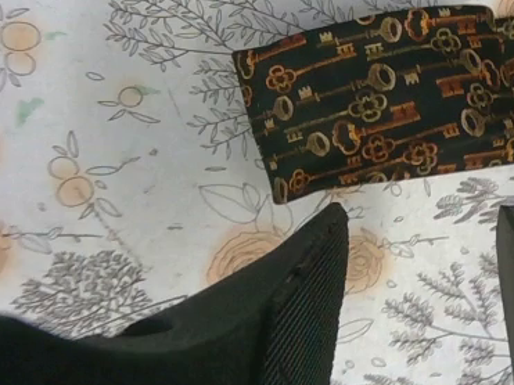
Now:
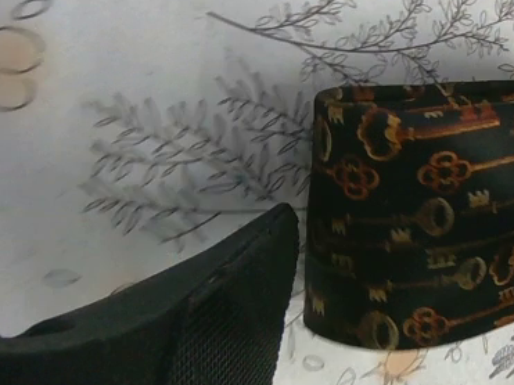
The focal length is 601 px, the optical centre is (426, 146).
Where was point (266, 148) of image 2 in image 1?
[220, 12]
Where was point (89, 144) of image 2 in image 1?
[108, 2]
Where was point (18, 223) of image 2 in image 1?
[71, 42]
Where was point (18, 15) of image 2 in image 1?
out of view
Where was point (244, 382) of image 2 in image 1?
on the gripper
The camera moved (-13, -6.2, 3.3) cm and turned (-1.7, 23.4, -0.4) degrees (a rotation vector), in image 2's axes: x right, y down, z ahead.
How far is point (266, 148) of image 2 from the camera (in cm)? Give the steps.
Same point in image 1: (220, 12)
Lens distortion: small
With the camera's turn undone = (220, 12) rotated by (1.7, -23.4, 0.4) degrees = (-124, -50)
Shift in x = -124 − 266 = -390 px
Pixels from centre = -124 − 426 = -550 px
Depth = (focal length × move right − pixels from centre × move ahead) / shift = (601 × (-13) − (-550) × 3.3) / (-390) = (-7813 − (-1815)) / (-390) = -5998 / (-390) = 15.4 cm
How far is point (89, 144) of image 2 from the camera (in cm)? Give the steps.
Same point in image 1: (108, 2)
Lens distortion: small
With the camera's turn undone = (108, 2) rotated by (1.7, -23.4, 0.4) degrees = (-328, -86)
Shift in x = -328 − 89 = -417 px
Pixels from centre = -328 − 426 = -754 px
Depth = (focal length × move right − pixels from centre × move ahead) / shift = (601 × (-13) − (-754) × 3.3) / (-417) = (-7813 − (-2488.2)) / (-417) = -5324.8 / (-417) = 12.8 cm
